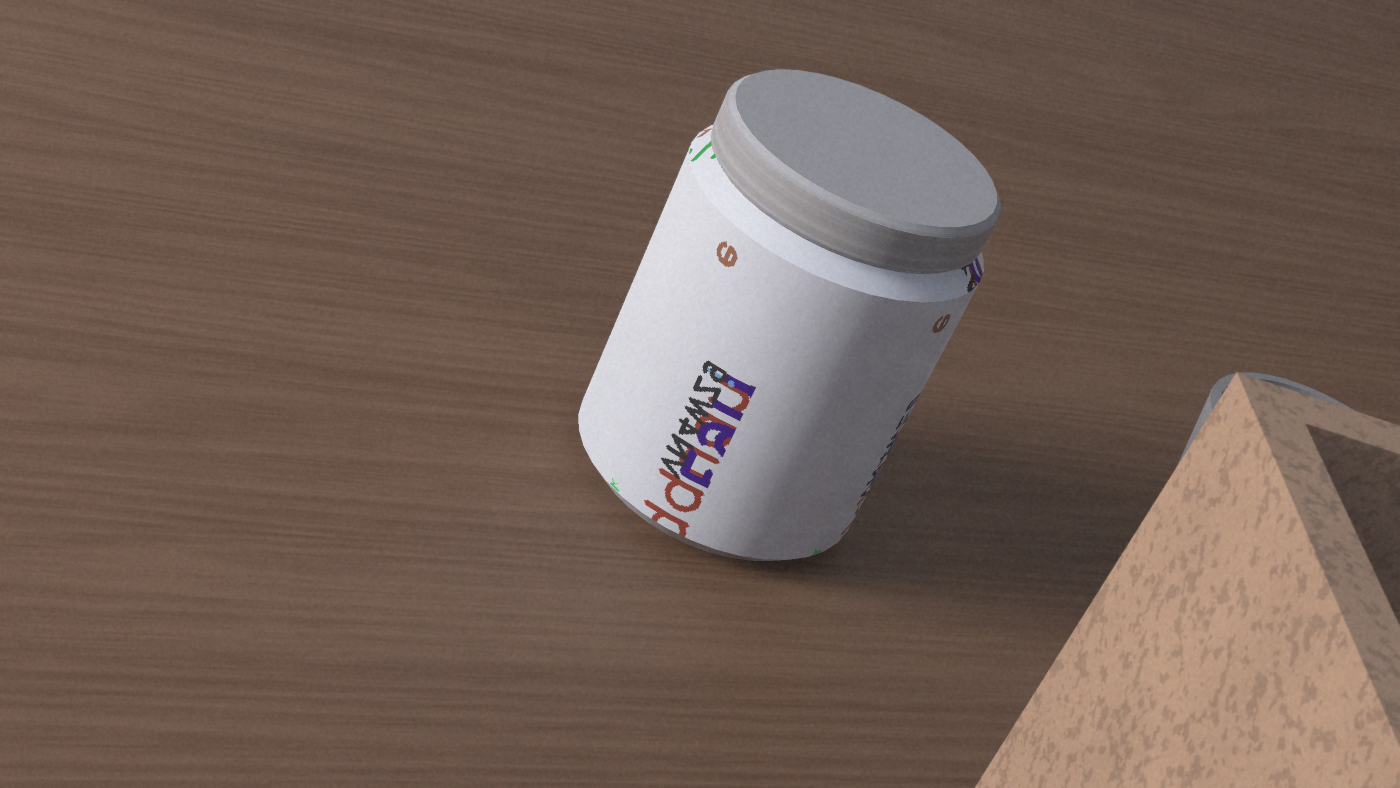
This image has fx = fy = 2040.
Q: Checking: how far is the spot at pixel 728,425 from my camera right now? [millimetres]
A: 547mm
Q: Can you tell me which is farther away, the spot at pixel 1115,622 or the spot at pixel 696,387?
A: The spot at pixel 696,387
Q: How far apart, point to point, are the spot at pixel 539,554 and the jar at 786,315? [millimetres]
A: 93mm
